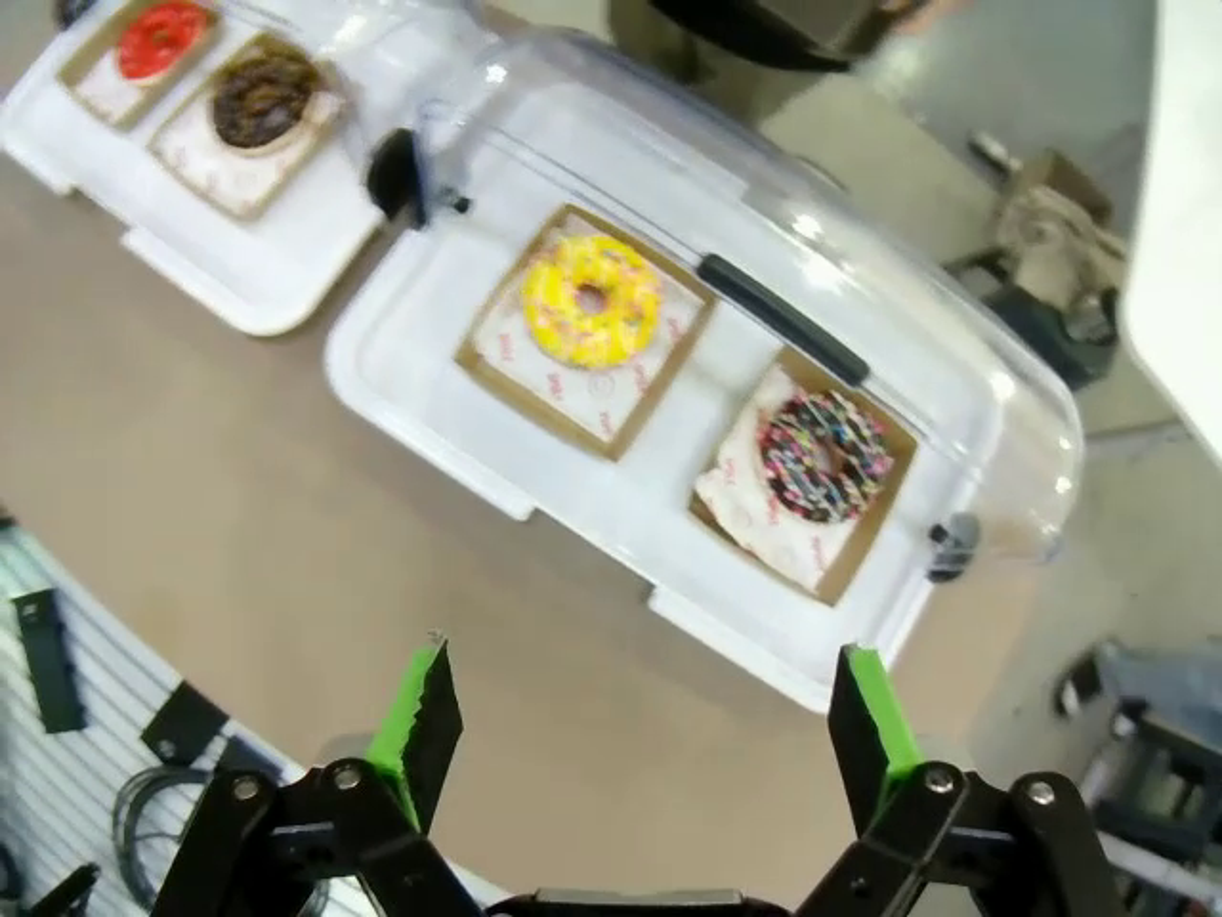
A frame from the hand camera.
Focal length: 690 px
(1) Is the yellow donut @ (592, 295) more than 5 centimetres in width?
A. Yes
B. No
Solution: A. Yes
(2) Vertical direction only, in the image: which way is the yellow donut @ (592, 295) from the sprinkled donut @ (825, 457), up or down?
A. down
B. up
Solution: B. up
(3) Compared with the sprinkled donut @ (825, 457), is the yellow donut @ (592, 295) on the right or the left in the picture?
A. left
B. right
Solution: A. left
